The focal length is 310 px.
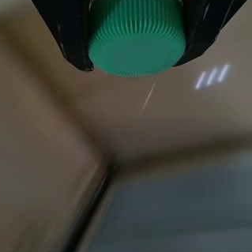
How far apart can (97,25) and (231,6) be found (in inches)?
1.29

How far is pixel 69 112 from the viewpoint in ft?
2.88

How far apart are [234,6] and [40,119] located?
31.26 inches

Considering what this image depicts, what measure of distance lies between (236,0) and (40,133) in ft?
2.55

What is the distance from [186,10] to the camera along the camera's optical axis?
8.2cm

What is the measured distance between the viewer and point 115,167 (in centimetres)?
92.4

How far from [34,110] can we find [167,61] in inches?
30.75

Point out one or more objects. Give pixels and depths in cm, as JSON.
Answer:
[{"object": "green cap", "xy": [137, 32], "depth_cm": 7.9}]

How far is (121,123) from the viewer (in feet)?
2.80

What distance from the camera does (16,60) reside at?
0.84m

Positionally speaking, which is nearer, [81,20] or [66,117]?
[81,20]

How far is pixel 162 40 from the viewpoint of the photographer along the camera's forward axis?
0.08 meters

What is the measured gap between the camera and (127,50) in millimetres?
84

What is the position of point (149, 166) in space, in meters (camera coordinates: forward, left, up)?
(0.875, -0.062, -0.109)

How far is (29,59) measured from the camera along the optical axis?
2.730 feet

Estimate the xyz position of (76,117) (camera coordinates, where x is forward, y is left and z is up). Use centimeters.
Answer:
(87.9, 14.1, 2.6)

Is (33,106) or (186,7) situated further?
(33,106)
